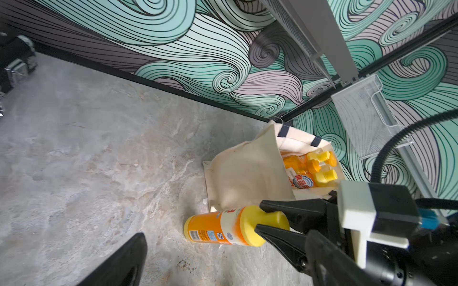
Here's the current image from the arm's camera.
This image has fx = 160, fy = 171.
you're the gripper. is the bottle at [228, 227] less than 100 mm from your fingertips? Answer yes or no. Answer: No
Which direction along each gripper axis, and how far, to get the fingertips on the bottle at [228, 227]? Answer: 4 mm to the right, 140 mm down, 115 mm forward
